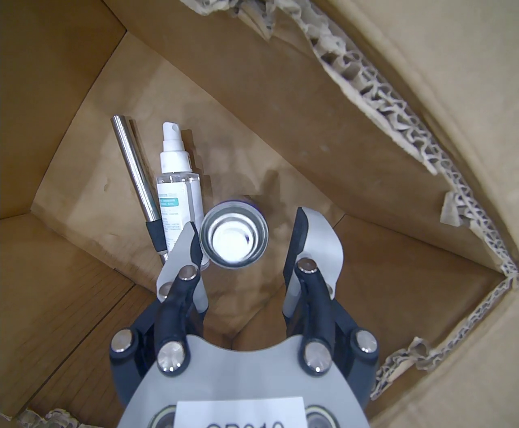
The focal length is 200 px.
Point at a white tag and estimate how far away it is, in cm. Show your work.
Position in the image: (273, 412)
Opposite edges: (175, 412), (305, 412)
Apparent size = 305 − 175 = 130 px
Physical size ≈ 3.5 cm
Distance from the camera = focal length × physical size ÷ apparent size = 200 × 3.5 ÷ 130 = 5.4 cm
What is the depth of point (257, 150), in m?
0.21
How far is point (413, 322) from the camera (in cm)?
10.6
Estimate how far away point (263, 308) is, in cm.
24.7
